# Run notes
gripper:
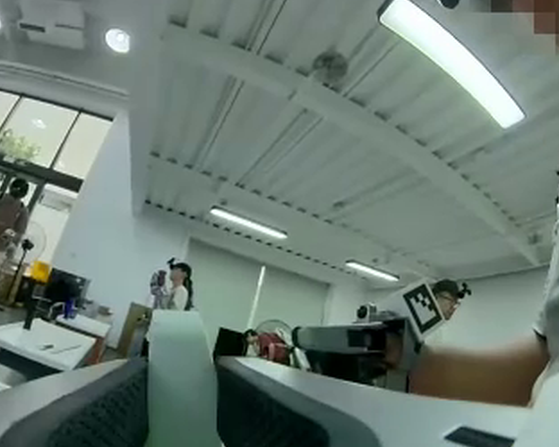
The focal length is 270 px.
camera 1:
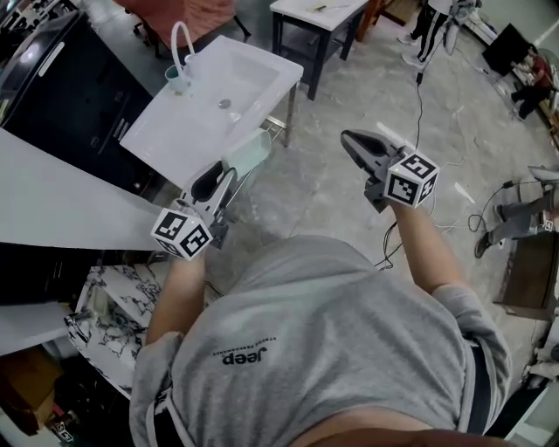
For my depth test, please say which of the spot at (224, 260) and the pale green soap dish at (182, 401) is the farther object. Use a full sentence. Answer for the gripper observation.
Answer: Out of the spot at (224, 260) and the pale green soap dish at (182, 401), the one further from the camera is the spot at (224, 260).
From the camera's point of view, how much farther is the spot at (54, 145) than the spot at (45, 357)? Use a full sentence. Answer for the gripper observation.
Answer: The spot at (54, 145) sits deeper in the scene than the spot at (45, 357), by 3.47 m.
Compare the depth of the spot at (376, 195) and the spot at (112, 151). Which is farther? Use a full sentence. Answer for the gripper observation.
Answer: Of the spot at (376, 195) and the spot at (112, 151), the more distant from the viewpoint is the spot at (112, 151).
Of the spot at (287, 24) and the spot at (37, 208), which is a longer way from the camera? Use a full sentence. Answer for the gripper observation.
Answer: In terms of distance to the camera, between the spot at (287, 24) and the spot at (37, 208) the larger belongs to the spot at (37, 208).
